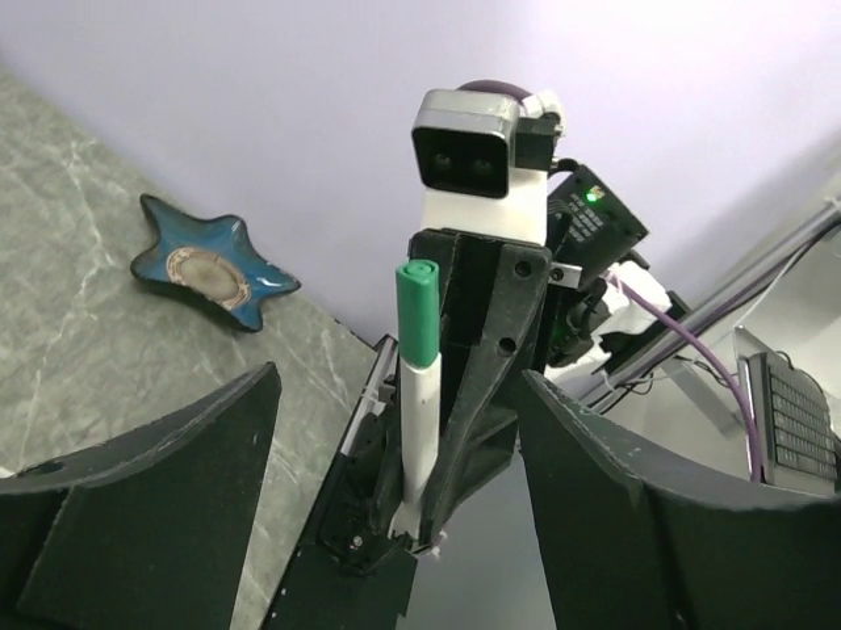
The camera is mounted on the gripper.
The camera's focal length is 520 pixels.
Depth of the green cap at (418,295) from the viewer?
13.8 centimeters
Lateral shift needed to align the end effector with the green cap at (418,295)?
Right by 0.6 centimeters
